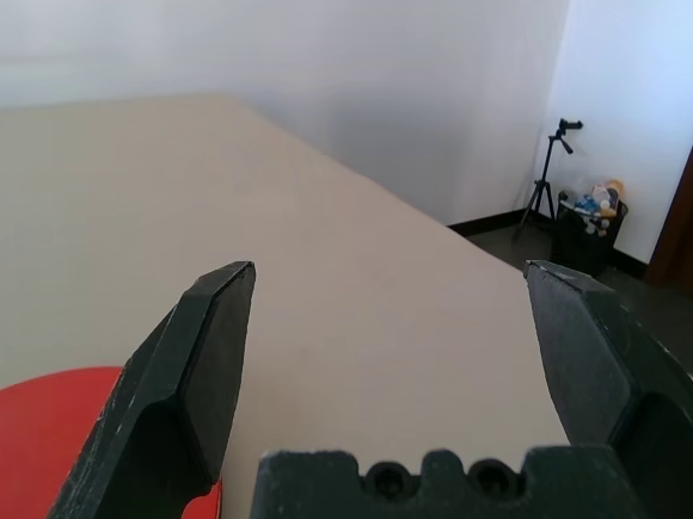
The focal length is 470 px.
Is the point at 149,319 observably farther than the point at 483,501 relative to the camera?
Yes

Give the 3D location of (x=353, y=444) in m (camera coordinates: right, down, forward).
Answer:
(0.003, 0.086, 0.218)

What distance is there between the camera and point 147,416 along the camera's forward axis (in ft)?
0.240

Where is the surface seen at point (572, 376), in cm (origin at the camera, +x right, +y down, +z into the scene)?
(4.6, 2.4, 9.5)

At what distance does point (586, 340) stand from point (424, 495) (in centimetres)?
5.1

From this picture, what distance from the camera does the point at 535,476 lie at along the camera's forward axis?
2.39 inches

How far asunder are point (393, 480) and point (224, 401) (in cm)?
4.5

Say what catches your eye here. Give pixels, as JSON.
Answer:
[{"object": "tripod", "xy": [547, 161]}]

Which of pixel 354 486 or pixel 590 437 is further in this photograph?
pixel 590 437

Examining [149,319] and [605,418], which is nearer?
[605,418]

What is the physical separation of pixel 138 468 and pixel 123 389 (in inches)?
0.53

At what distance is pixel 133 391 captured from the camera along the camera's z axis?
77 millimetres

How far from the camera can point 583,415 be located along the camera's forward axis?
3.53 inches

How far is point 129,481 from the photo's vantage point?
0.223 feet

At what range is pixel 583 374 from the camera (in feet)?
0.298

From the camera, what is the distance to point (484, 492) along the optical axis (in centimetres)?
6.1

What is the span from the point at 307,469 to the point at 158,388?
1.17 inches

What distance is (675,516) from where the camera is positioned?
7.1 centimetres
